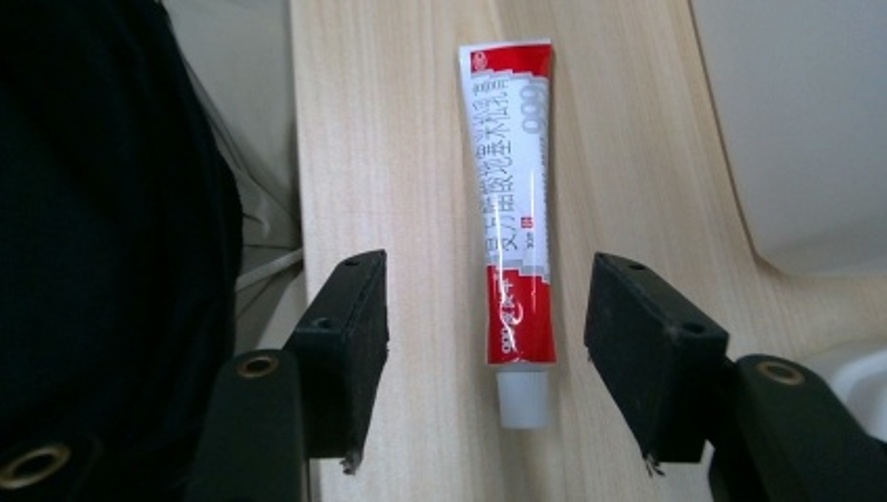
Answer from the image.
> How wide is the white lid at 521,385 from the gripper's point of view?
1.3cm.
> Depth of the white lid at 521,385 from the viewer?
13.2cm.
